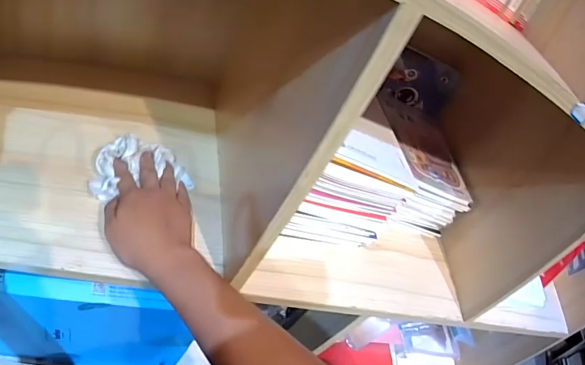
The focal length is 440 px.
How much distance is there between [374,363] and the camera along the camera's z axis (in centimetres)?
78.7

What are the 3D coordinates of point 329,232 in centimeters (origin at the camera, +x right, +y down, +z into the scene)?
(5.0, 6.4, 57.1)

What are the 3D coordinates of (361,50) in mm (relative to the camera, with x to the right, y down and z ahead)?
(50, -87, 280)

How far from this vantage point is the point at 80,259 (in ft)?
1.37

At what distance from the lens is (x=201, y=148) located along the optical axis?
0.62 m

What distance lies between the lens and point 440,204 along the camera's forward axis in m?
0.66

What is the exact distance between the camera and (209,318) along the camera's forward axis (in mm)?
362

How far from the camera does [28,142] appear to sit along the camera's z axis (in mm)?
491

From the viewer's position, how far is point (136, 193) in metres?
0.45

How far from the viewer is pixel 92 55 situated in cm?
64.8

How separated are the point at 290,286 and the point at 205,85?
38.8 cm

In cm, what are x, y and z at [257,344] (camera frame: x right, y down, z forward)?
(-2.6, 13.6, 34.9)

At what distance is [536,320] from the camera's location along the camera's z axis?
70.6 centimetres
